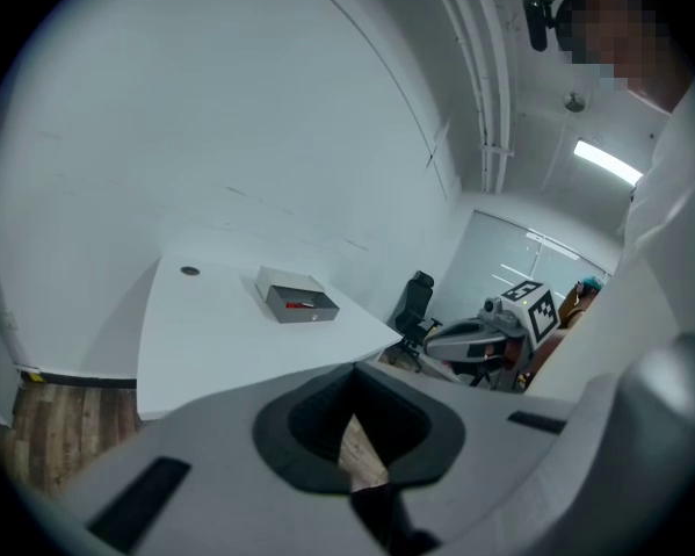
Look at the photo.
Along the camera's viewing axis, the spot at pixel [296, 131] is sixty centimetres out.
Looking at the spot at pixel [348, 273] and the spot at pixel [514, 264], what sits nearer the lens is the spot at pixel [348, 273].
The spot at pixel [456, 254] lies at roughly two hundred twenty-two centimetres from the camera.
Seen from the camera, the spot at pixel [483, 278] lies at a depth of one hundred ninety-seven centimetres.
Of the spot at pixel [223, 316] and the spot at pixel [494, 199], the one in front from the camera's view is the spot at pixel [223, 316].
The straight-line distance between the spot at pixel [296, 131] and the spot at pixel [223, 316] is seventy-five centimetres.
